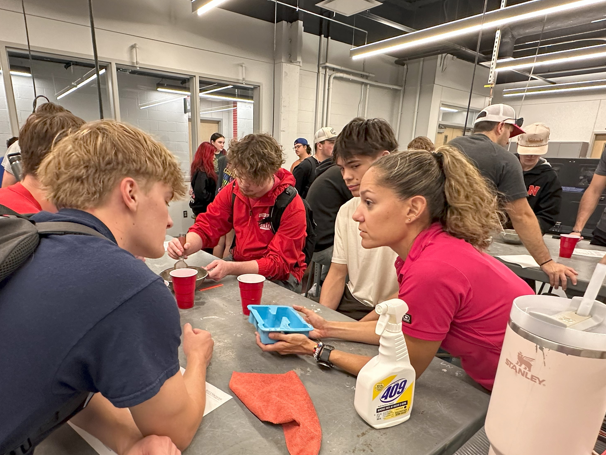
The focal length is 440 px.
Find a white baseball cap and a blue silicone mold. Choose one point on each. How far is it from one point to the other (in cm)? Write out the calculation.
White baseball cap: pixel (501, 117), depth ≈ 208.1 cm
Blue silicone mold: pixel (276, 321), depth ≈ 106.9 cm
Offset across the image ≈ 136.1 cm
Depth offset = 208.1 − 106.9 = 101.2 cm
Straight-line distance = √(offset across the image² + depth offset²) = √(136.1² + 101.2²) = 169.6 cm
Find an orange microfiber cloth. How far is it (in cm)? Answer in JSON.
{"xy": [283, 411], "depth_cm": 81.5}
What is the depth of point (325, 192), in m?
2.004
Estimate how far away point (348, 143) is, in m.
1.524
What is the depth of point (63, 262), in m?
0.654
